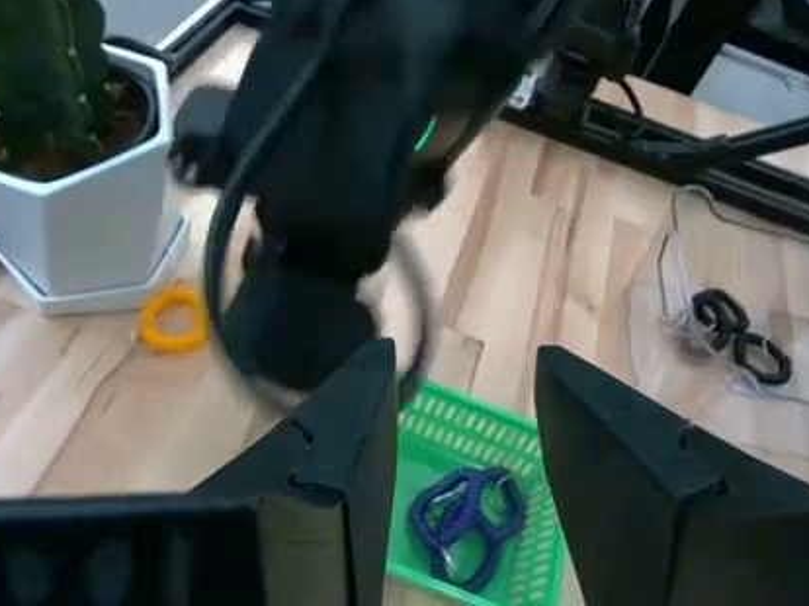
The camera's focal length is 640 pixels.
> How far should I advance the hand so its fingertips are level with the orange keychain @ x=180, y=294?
~32.6 cm
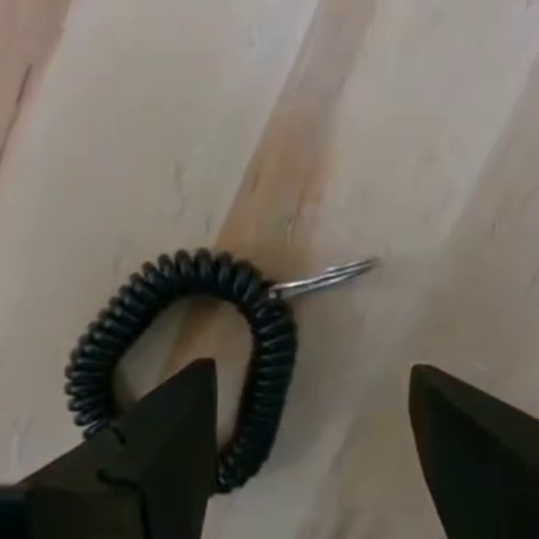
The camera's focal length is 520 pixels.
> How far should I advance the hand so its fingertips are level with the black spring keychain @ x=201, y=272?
~0.7 cm
